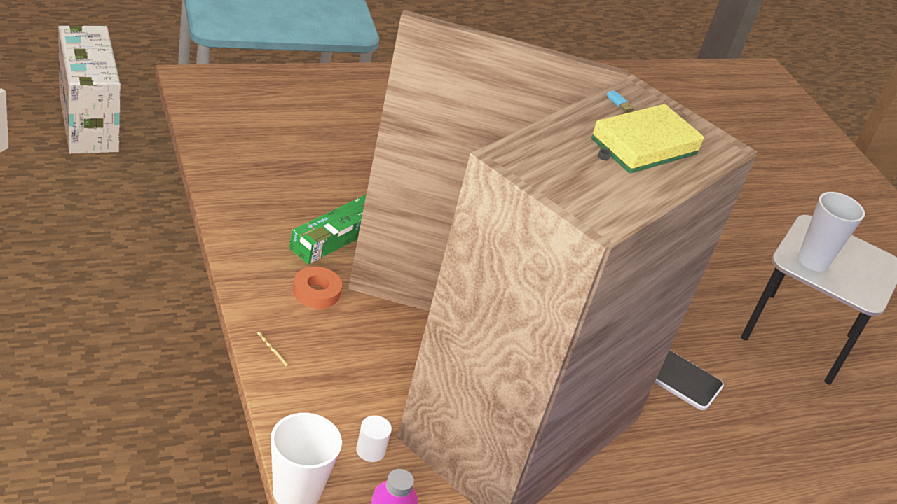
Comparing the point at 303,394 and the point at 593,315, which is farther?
the point at 303,394

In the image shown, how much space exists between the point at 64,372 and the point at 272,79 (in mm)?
799

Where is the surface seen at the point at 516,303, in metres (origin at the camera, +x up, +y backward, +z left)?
(-0.056, -1.294, -0.074)

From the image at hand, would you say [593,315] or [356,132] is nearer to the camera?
[593,315]

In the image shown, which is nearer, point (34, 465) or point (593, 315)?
point (593, 315)

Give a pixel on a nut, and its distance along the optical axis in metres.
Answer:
(604, 154), 1.290 metres

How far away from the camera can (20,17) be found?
133.65 inches

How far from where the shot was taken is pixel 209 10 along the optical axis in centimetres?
274.0

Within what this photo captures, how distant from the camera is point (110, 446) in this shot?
232.0cm

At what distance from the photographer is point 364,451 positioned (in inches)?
59.06

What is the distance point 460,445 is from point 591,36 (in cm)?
273.4

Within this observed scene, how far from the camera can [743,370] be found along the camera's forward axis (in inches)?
70.15

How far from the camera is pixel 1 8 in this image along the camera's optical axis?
11.189 ft

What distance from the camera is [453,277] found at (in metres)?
1.348

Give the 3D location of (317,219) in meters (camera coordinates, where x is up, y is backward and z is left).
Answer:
(0.049, -1.792, 0.198)

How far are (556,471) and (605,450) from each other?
0.134 meters

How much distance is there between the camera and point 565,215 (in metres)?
1.203

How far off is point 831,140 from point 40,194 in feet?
5.932
